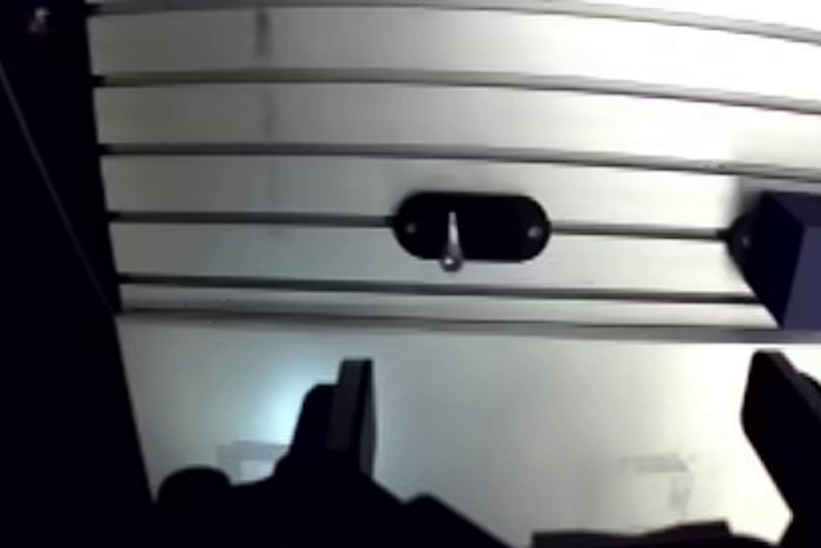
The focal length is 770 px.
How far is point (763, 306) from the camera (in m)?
0.500
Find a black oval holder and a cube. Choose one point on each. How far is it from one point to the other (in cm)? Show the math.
Black oval holder: pixel (472, 227), depth ≈ 50.8 cm
Cube: pixel (815, 257), depth ≈ 45.3 cm
Offset in the image plane ≈ 22.2 cm
Depth offset = 50.8 - 45.3 = 5.5 cm
Straight-line distance = sqrt(offset in the image plane^2 + depth offset^2) = sqrt(22.2^2 + 5.5^2) = 22.9 cm
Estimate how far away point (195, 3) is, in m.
0.463
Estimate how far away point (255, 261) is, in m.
0.538
